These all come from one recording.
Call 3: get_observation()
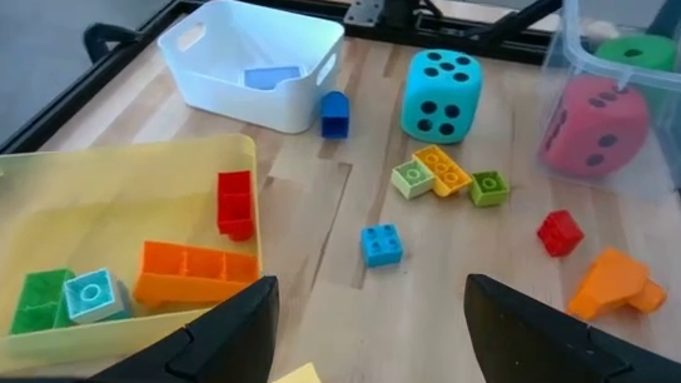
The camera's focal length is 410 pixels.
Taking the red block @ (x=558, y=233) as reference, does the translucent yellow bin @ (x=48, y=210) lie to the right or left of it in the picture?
Left.

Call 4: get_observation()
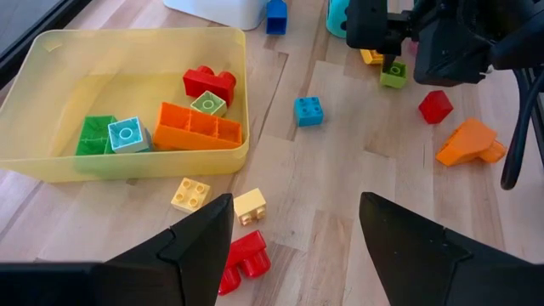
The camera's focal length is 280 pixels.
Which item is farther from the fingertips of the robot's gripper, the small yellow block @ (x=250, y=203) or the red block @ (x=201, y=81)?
The red block.

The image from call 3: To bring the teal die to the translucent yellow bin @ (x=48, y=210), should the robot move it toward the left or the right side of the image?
Left.

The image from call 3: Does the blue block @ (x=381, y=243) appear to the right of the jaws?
Yes.

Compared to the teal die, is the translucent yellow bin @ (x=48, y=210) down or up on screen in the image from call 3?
Down.

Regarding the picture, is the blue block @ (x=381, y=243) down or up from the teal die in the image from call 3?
Down.

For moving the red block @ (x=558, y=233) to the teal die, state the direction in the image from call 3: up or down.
Up.

